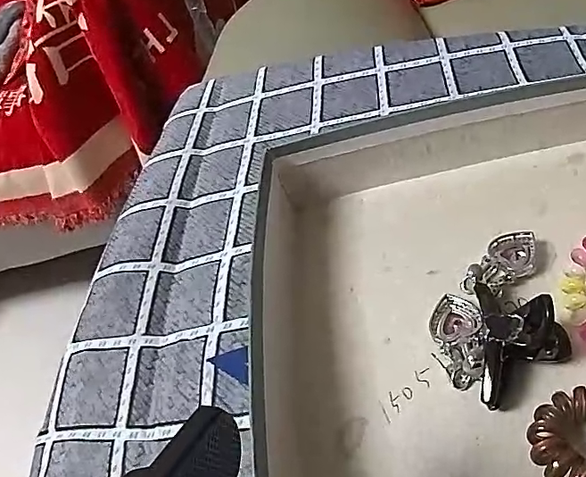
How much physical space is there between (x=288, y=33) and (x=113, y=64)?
287 mm

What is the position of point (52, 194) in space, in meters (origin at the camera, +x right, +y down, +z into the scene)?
(-0.390, -0.069, 0.817)

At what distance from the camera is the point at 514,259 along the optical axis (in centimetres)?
18.3

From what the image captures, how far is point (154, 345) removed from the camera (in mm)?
230

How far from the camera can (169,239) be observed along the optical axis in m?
0.274

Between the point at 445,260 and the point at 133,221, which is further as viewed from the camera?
the point at 133,221

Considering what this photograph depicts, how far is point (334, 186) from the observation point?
0.242m

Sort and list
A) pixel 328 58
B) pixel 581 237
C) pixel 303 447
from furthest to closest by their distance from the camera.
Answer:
pixel 328 58, pixel 581 237, pixel 303 447

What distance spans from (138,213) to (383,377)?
0.560ft

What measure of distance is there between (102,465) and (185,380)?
50 mm

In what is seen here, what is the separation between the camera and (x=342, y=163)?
23.6 centimetres

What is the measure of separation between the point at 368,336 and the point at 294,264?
4.6 cm

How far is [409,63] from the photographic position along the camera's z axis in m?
0.318

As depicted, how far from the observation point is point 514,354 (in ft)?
0.508

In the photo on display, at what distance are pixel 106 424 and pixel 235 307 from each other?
74 millimetres

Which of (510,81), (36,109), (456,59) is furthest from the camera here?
(36,109)

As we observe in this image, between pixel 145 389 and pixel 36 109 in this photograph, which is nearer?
pixel 145 389

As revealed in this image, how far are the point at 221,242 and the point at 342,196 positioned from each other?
62 millimetres

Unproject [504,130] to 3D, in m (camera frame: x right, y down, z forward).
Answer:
(0.089, -0.047, 0.221)

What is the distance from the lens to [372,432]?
165 millimetres

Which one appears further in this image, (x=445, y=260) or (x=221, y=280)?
(x=221, y=280)

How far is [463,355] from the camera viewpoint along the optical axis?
6.46 inches

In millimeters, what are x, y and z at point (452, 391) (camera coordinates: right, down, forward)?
(49, 49, 164)
